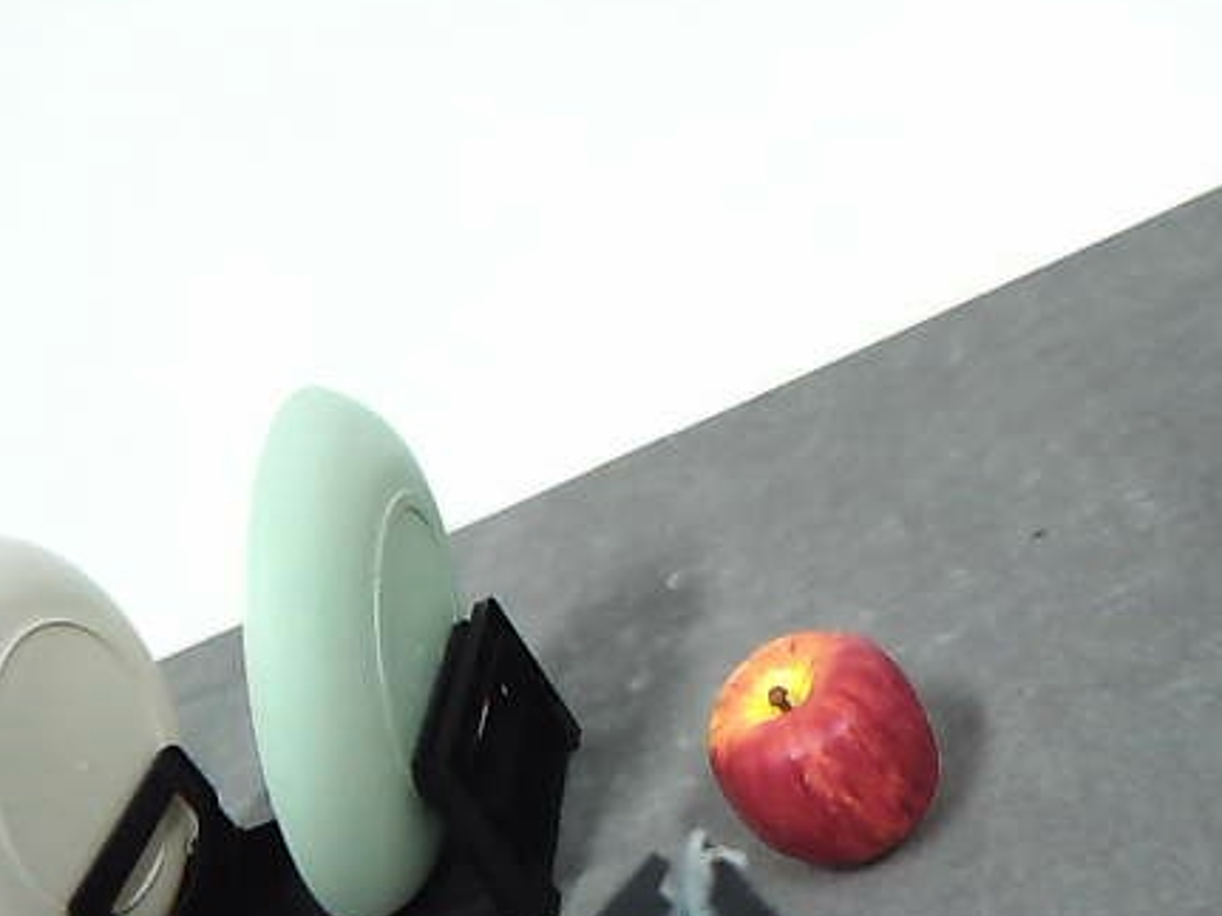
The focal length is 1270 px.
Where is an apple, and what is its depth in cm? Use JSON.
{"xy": [826, 764], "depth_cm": 38.3}
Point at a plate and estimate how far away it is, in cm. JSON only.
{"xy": [352, 588], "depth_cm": 40.6}
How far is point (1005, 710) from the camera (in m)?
0.45
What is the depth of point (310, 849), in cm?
40.3
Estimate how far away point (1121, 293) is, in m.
0.67
